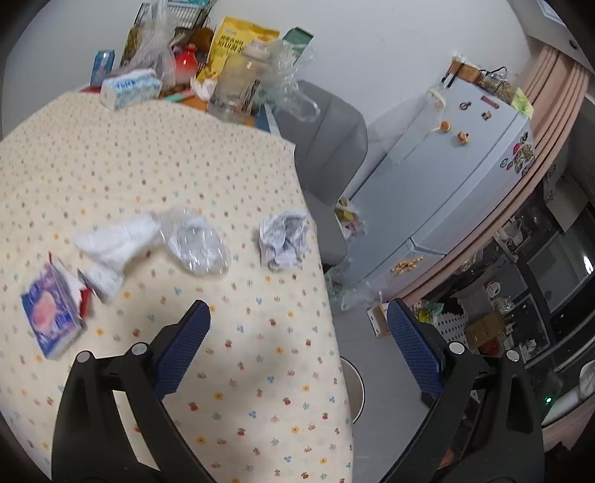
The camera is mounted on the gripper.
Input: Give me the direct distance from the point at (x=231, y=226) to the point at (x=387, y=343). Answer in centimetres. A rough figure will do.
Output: 139 cm
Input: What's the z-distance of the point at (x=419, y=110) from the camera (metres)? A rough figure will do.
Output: 0.97 m
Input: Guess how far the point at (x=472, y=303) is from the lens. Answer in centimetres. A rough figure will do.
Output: 219 cm
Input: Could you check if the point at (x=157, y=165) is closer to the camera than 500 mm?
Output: yes
